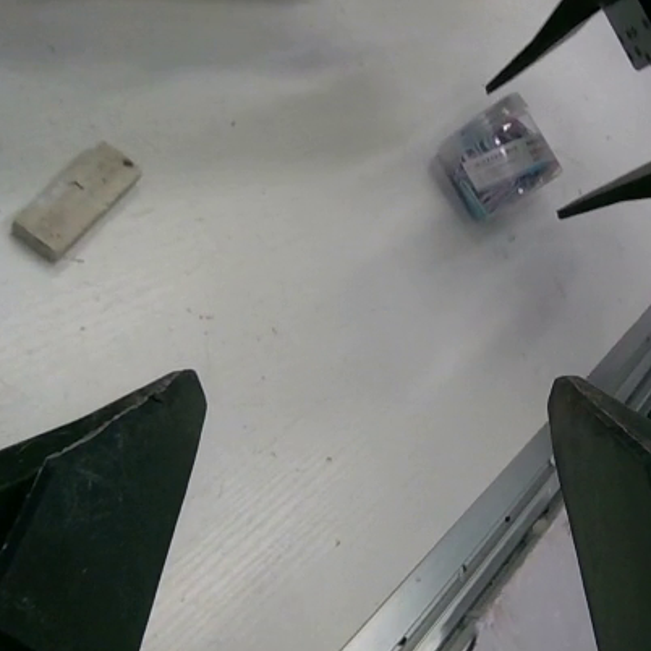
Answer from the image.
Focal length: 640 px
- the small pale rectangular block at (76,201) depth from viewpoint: 26 centimeters.
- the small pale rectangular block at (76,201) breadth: 2 centimeters.
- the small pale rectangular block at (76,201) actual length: 6 centimeters.
